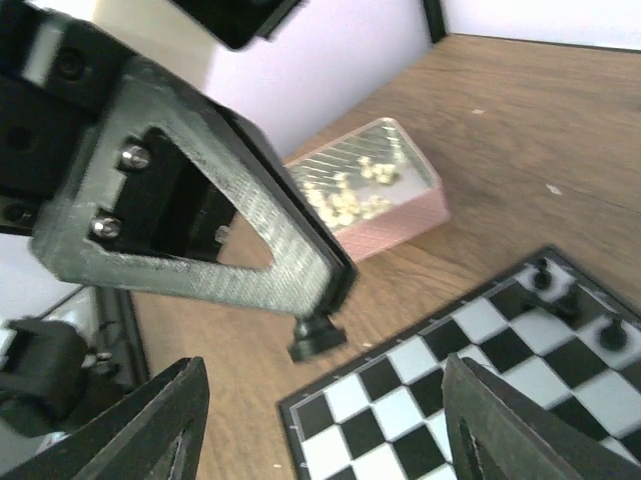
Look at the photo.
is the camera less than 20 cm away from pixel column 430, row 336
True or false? False.
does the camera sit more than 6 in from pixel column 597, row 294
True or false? True.
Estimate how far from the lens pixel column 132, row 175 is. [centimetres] ~10.8 cm.
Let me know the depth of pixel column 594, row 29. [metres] ~0.532 m.
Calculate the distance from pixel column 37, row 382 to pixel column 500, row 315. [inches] ~15.5 in.
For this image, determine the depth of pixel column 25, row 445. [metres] ~0.468 m.
